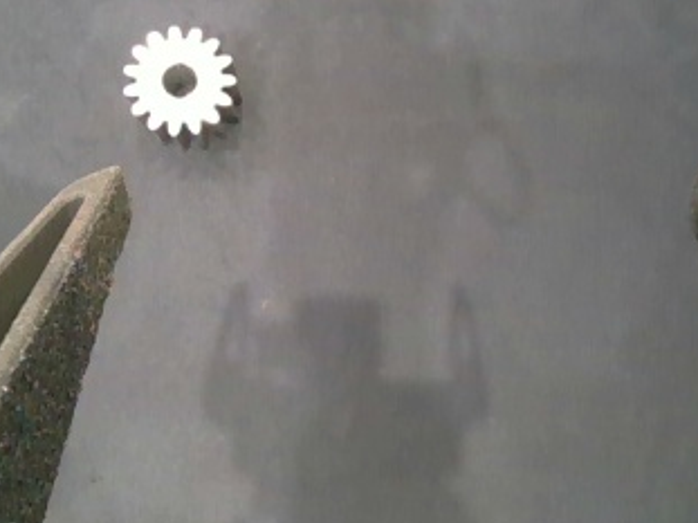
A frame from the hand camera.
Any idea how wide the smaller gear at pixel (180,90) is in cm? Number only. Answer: 4.6
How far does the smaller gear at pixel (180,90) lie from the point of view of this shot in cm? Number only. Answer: 34.7
